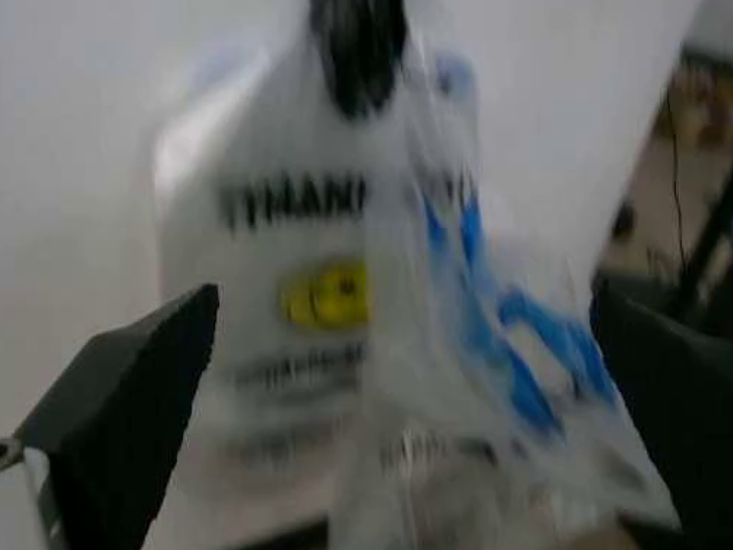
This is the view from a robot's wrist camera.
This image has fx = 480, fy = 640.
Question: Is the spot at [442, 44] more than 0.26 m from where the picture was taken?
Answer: yep

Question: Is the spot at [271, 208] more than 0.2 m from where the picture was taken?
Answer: yep

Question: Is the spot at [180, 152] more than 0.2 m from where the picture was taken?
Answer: yep

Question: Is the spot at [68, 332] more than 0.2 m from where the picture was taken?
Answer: yep

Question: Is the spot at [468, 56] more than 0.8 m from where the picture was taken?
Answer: nope

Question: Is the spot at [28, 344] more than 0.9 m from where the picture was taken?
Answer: nope

